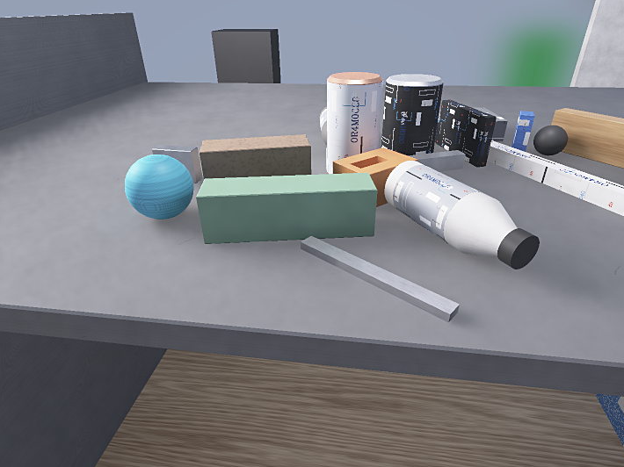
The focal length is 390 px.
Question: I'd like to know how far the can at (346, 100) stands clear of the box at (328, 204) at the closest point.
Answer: about 4 in

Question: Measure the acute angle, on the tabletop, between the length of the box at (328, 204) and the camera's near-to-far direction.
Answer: about 87 degrees

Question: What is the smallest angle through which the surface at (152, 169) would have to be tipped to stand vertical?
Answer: about 53 degrees

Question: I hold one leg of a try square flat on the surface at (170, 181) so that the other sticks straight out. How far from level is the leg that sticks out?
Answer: about 27 degrees

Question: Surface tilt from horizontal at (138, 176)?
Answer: about 50 degrees

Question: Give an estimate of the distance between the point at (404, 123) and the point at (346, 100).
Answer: about 4 in

